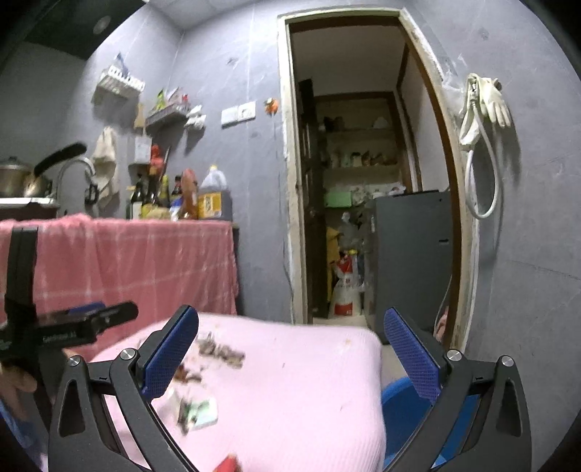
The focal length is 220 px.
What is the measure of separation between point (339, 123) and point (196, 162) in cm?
162.6

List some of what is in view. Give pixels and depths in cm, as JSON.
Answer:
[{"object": "wrapper", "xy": [200, 414], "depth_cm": 17.5}]

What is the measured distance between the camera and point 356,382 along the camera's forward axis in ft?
0.762

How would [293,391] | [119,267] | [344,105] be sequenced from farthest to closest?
[344,105]
[119,267]
[293,391]

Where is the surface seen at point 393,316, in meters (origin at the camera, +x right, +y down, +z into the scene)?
(0.052, 0.036, 0.096)

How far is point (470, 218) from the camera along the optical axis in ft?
2.151

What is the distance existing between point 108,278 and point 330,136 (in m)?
2.183

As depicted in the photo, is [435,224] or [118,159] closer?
[118,159]

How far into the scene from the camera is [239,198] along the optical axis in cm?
89.8

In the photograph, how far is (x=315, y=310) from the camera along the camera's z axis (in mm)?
1682

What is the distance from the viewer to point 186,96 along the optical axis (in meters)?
0.938

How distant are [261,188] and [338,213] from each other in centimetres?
108.8

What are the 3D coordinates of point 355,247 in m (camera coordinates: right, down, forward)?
(0.548, 0.045, 1.763)

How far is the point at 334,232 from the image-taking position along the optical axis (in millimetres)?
1738

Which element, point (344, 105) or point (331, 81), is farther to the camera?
point (344, 105)

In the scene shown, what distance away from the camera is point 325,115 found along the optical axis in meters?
2.032

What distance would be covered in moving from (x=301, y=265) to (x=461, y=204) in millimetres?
708

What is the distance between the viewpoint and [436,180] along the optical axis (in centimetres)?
128.4
